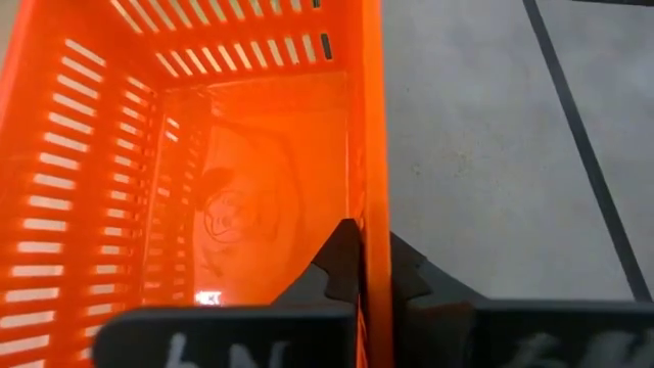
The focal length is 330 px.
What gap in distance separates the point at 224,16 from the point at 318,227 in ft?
0.396

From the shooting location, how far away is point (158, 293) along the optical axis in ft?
0.582

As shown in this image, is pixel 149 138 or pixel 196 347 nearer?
pixel 196 347

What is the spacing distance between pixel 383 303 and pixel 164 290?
0.149 metres

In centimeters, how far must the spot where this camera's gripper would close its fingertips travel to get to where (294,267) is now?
7.5

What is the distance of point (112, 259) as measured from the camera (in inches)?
6.76

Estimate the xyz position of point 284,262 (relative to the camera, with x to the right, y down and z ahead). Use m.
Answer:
(-0.022, 0.040, 0.176)

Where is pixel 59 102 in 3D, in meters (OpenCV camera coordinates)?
(-0.124, -0.039, 0.153)

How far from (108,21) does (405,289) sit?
197 millimetres

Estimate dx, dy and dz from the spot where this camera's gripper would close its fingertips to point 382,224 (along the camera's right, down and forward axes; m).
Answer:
(0.002, -0.010, -0.032)

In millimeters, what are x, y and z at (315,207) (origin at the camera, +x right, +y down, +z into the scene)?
(-6, 12, 183)

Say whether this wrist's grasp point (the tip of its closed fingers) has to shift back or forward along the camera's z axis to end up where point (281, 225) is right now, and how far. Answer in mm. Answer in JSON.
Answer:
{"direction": "forward", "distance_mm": 73}

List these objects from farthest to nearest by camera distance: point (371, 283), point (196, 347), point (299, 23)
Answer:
point (299, 23), point (371, 283), point (196, 347)

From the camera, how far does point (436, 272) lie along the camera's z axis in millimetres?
70

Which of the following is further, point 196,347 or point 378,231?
point 378,231

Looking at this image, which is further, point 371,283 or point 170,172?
point 170,172

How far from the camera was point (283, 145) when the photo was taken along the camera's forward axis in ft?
0.638

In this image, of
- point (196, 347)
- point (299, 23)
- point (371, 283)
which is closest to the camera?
point (196, 347)

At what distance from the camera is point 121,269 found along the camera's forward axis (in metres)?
0.174

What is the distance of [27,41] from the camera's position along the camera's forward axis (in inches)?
5.57

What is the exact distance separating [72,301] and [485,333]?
0.600 ft

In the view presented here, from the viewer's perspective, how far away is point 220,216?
0.613 feet

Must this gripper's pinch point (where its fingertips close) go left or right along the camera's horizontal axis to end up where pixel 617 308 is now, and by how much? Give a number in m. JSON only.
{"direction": "right", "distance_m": 0.021}

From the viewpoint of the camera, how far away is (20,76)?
139 millimetres

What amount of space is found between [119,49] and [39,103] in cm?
5.4

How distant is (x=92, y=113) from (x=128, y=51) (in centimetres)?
4.3

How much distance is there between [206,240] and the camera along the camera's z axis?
0.603ft
